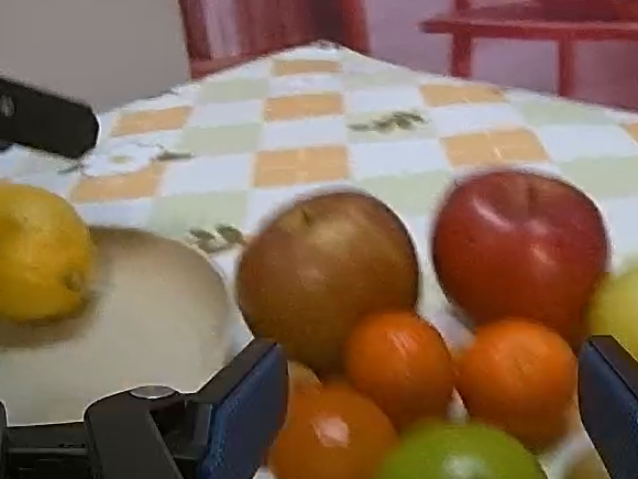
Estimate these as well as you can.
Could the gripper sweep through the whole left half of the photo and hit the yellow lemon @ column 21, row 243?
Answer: yes
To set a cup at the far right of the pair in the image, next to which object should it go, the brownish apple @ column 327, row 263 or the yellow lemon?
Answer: the brownish apple
